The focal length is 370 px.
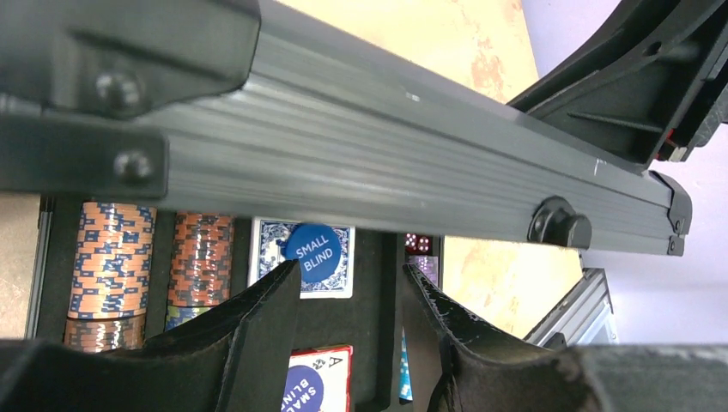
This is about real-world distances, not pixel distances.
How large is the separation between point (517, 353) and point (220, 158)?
0.06 m

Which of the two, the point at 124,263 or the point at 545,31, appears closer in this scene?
the point at 124,263

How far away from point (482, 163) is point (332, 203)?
50mm

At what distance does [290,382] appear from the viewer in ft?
0.91

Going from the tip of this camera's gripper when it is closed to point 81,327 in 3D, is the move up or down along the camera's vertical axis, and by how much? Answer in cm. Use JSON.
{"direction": "down", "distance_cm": 4.3}

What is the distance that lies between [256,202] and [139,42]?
0.03m

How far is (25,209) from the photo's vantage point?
205mm

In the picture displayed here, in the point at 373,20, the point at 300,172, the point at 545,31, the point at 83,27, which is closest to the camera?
the point at 83,27

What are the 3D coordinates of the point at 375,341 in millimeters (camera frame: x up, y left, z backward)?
(-130, -6, -362)

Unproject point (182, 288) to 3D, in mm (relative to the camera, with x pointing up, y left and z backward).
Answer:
(-52, 122, -238)

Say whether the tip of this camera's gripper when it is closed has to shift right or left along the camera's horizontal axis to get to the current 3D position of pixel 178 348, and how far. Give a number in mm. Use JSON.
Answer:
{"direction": "left", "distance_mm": 26}

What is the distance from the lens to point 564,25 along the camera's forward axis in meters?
0.61

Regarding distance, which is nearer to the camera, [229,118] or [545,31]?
[229,118]

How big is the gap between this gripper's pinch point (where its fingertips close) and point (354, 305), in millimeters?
189

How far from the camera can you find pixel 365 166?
0.263ft

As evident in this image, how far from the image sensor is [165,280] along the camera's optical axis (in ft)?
0.80

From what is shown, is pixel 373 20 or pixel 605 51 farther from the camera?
pixel 373 20

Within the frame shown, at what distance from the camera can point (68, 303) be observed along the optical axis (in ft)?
0.70

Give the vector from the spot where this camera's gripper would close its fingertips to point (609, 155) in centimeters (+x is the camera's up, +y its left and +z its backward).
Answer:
(4.9, -12.0, -2.2)

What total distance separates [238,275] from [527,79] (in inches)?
22.32

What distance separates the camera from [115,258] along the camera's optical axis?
21.4 cm

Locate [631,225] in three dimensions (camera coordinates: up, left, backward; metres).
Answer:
(-0.008, -0.128, -0.179)

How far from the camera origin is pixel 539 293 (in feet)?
1.98

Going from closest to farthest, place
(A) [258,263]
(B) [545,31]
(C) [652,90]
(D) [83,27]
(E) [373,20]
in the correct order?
(D) [83,27] < (C) [652,90] < (A) [258,263] < (E) [373,20] < (B) [545,31]

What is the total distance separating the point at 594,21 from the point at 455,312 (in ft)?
2.20

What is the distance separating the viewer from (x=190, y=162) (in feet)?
0.20
